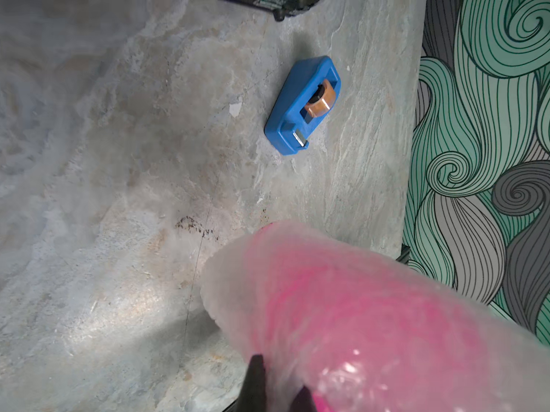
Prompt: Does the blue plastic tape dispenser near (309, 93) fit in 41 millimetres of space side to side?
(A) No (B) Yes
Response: A

